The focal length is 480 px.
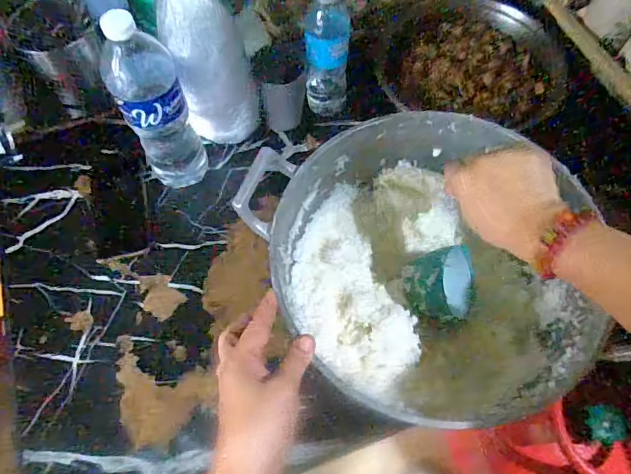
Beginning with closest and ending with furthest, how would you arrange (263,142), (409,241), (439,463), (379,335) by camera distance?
(379,335) < (409,241) < (263,142) < (439,463)

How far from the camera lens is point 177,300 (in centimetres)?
62.9

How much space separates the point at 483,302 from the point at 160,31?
19.22 inches

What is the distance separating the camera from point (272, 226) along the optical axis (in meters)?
0.46

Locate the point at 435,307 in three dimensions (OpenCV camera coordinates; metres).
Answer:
(0.138, 0.081, 0.547)

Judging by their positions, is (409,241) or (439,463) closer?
(409,241)

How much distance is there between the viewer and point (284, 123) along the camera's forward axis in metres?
0.72

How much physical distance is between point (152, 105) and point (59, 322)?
0.30 metres

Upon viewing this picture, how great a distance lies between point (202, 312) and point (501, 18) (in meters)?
0.61

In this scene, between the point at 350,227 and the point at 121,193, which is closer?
the point at 350,227

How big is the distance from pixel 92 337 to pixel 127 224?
0.16 meters

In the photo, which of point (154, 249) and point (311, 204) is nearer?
point (311, 204)

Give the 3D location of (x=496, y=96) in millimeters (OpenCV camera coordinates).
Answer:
(256, -199, 668)

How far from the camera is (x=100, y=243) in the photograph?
2.157 feet

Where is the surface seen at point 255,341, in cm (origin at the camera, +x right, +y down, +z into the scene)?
(-4.9, 8.7, 40.0)

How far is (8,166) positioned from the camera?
0.65 metres

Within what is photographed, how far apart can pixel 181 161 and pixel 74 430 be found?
1.153 ft

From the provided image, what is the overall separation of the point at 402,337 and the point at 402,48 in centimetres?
43.8

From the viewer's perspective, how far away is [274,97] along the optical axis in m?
0.70

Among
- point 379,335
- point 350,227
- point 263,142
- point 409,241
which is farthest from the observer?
point 263,142

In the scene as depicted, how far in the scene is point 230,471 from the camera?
33.9cm

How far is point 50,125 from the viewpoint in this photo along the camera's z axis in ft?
2.15

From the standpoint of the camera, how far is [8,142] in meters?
0.64
